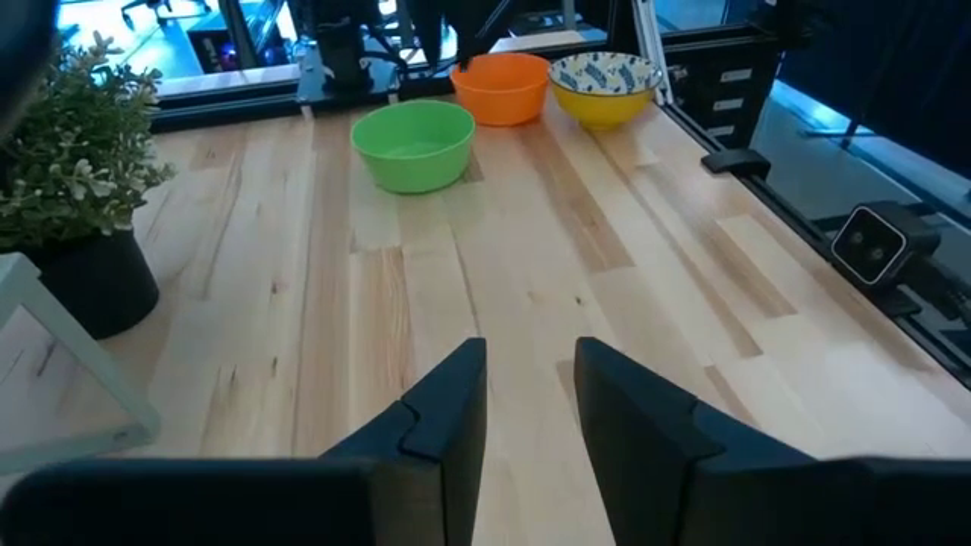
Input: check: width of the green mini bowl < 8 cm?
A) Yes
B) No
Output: B
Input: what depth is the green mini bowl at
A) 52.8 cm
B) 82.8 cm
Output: A
